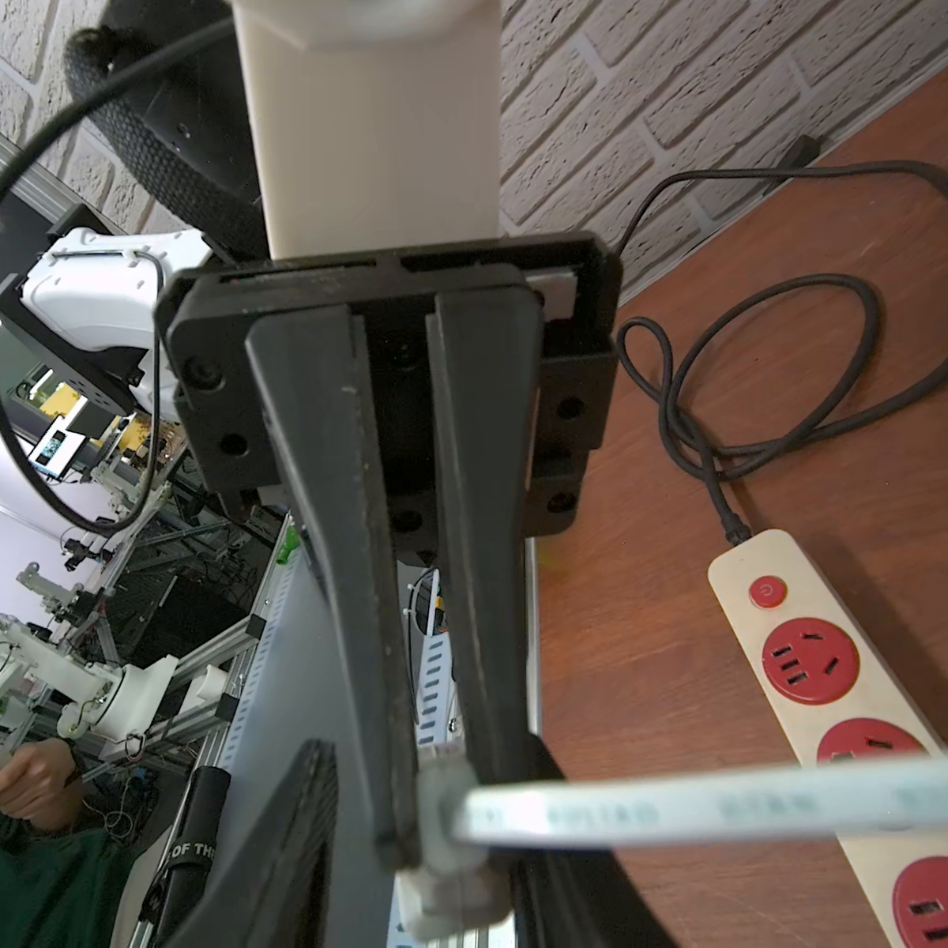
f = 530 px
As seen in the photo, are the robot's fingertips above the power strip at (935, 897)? yes
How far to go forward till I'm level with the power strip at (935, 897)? 3.7 cm
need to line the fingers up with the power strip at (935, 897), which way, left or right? right
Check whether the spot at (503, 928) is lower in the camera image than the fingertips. yes
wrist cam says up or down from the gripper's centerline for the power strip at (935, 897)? down
